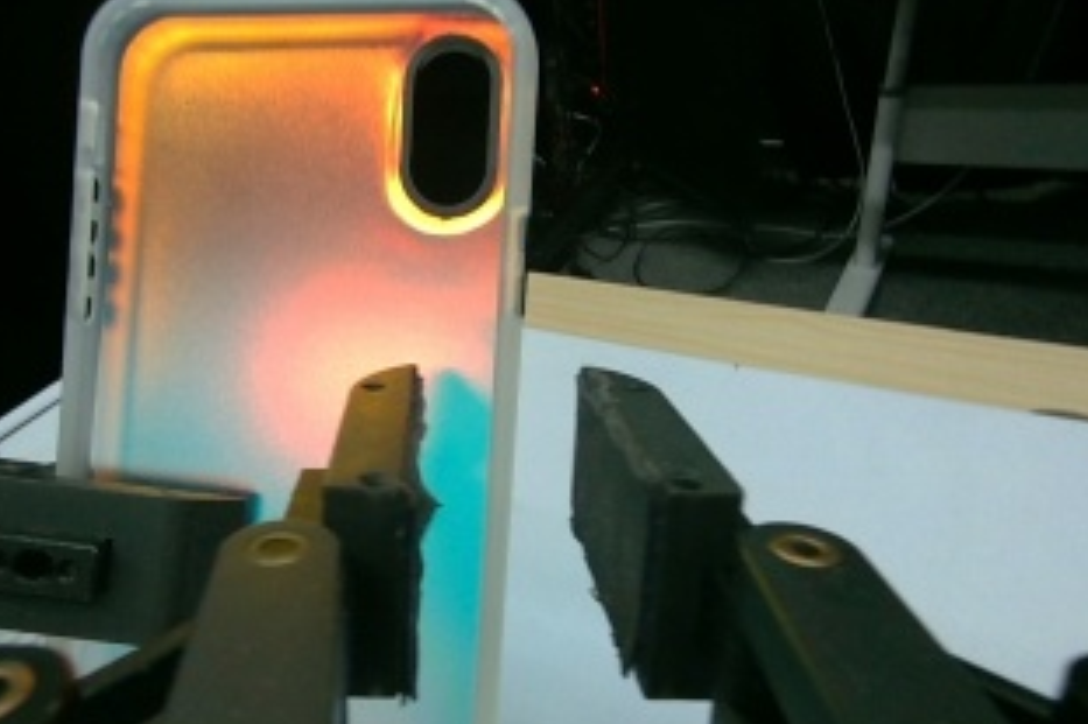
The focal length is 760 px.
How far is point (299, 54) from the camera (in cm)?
12.9
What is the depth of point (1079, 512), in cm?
28.9
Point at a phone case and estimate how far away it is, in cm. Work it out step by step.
Position in the image: (299, 208)
Edges: (64, 368), (511, 394)
Span in the image = √((511 - 64)² + (394 - 368)²) = 448 px
Physical span ≈ 7.3 cm
Depth = focal length × physical span / span in the image = 760 × 7.3 / 448 = 12.4 cm
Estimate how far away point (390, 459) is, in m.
0.078
